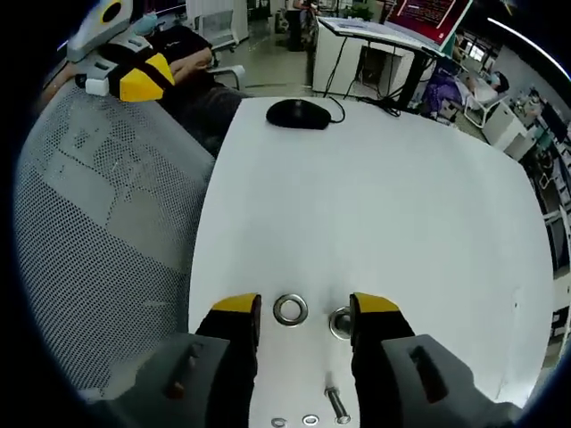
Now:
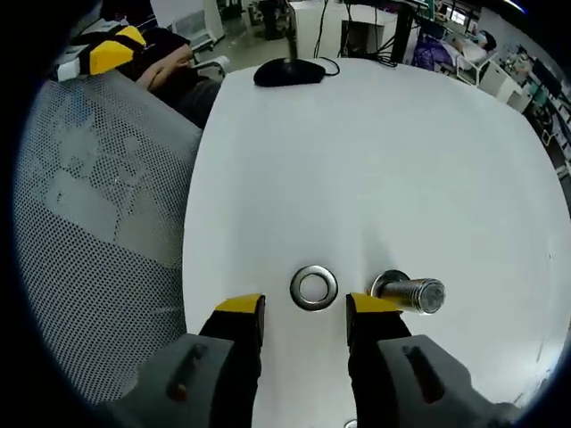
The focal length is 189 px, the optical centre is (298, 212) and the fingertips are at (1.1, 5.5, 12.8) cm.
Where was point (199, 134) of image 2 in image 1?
[212, 162]
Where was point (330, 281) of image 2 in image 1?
[303, 306]
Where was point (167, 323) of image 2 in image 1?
[156, 315]
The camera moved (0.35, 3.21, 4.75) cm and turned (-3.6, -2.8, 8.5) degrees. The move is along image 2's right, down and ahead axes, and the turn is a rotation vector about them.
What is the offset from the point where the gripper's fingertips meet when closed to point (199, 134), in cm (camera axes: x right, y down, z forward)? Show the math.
In image 1: (212, 162)
Lens distortion: too large to triangulate
Depth by eye ≈ 22.1 cm
Right of the camera ≈ -13.8 cm
Down from the camera ≈ -11.0 cm
Offset = (right, down, depth) - fingertips = (-13.8, -11.0, 22.1) - (1.1, 5.5, 12.8) = (-14.9, -16.5, 9.3) cm
If I closed now, would that point be between the fingertips? no
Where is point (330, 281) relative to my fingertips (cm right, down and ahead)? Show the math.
In image 1: (303, 306)
Lens distortion: small
Corrected for the turn = (303, 306) rotated by (3.6, 2.8, -8.5) degrees = (325, 290)
Disparity in y = 290 - 281 = 9 px, too small to triangulate
Depth by eye ≈ 13.9 cm
Right of the camera ≈ 2.6 cm
Down from the camera ≈ 5.4 cm
Offset = (right, down, depth) - fingertips = (2.6, 5.4, 13.9) - (1.1, 5.5, 12.8) = (1.5, -0.1, 1.1) cm
If I closed now, would that point be between the fingertips? maybe
